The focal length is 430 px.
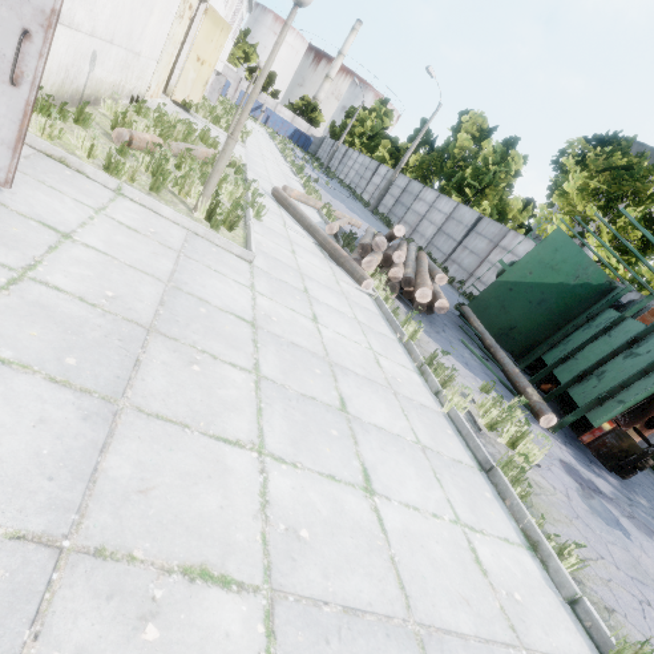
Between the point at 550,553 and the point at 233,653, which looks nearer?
the point at 233,653

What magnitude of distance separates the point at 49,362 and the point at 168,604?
1.62 metres

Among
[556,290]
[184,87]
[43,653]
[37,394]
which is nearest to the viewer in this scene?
[43,653]

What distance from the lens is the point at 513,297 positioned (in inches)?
519

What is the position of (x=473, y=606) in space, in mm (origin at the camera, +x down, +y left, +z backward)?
(1967, -1022, -2948)

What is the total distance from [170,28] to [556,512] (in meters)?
15.7

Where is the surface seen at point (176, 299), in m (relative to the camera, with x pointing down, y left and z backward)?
(-0.26, 1.50, -4.14)

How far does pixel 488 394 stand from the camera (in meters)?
7.93

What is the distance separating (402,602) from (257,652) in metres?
1.12

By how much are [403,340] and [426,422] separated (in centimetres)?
264

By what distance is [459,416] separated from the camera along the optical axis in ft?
18.8

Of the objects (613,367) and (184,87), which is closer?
(613,367)

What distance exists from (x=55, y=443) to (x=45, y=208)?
307 centimetres

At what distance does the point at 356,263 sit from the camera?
971cm

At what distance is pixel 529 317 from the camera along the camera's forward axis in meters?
13.2

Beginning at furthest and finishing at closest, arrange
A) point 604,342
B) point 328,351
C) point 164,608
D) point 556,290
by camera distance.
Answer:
1. point 556,290
2. point 604,342
3. point 328,351
4. point 164,608

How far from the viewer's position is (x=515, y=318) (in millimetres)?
13279

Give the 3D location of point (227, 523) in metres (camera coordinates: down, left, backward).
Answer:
(1.11, 0.56, -2.31)

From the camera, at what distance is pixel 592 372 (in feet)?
30.9

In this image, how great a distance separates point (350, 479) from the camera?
132 inches

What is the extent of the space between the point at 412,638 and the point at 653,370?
7.65m

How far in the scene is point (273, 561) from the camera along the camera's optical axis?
228cm

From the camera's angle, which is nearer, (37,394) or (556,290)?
(37,394)
